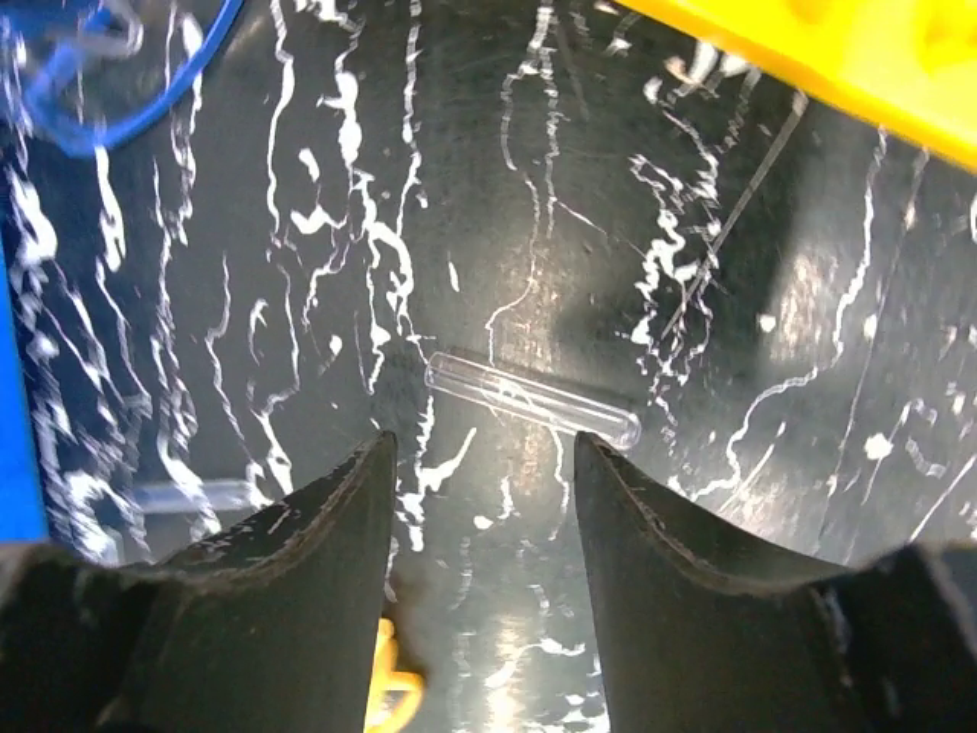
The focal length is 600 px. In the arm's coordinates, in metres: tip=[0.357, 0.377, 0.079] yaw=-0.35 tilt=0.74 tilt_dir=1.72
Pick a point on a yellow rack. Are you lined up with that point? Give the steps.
Yellow rack: at (893, 61)
Going straight down, the gripper lands at: (563, 389)
Error right in the picture ≈ 0.084 m
Error up in the picture ≈ 0.091 m
Picture right, in the arm's axes = (cos(yaw), sin(yaw)) = (cos(-0.35), sin(-0.35)) = (0.939, -0.343)
Picture up, in the arm's axes = (-sin(yaw), cos(yaw)) = (0.343, 0.939)
Move = error right × picture right + error up × picture up = 0.084 × (0.939, -0.343) + 0.091 × (0.343, 0.939) = (0.110, 0.057) m
Goal = tip + move = (0.357, 0.377) + (0.110, 0.057) = (0.467, 0.434) m
Length of the move = √(0.110² + 0.057²) = 0.124 m
Lined up (within 0.02 m)? 0.124 ≥ 0.02, so no
